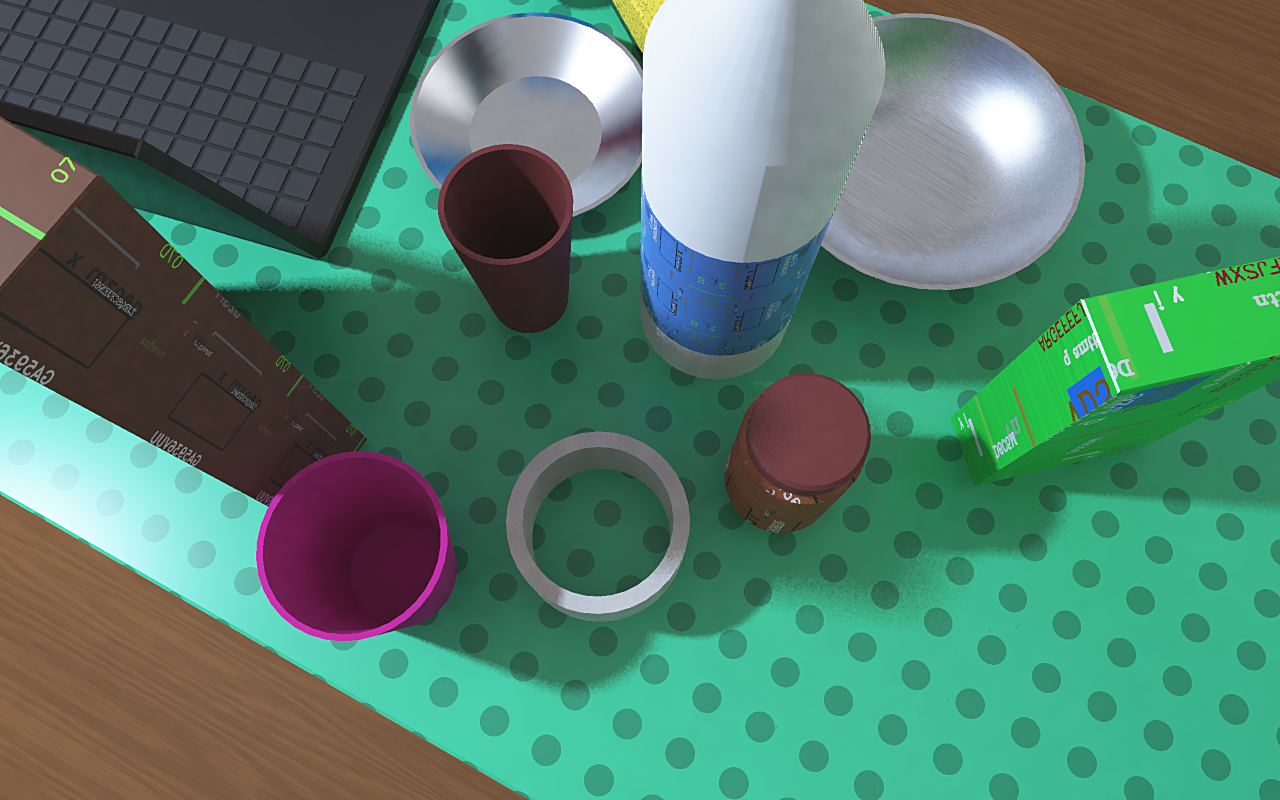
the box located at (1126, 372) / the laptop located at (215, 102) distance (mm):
534
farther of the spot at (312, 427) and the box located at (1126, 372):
spot at (312, 427)
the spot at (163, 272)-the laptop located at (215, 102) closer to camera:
spot at (163, 272)
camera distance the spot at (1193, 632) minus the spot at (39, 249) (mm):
249
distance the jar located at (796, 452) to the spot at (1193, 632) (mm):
260
